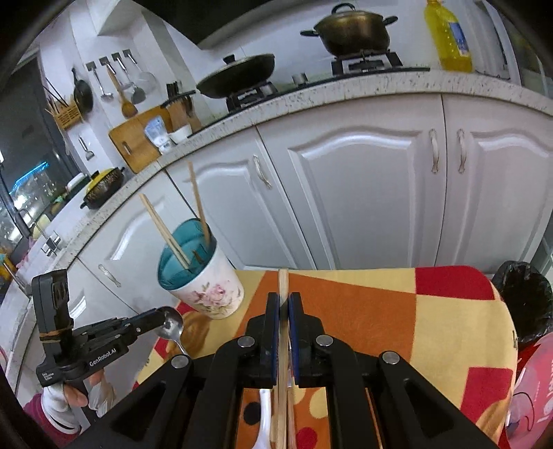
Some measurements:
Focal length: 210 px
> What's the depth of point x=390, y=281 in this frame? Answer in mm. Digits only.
277
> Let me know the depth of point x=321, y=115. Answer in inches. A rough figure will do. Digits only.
16
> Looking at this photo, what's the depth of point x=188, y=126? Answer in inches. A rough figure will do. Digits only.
32
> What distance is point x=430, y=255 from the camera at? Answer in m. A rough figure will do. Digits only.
0.55
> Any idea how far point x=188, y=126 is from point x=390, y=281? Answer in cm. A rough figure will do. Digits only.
100
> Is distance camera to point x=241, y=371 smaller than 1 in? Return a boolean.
False
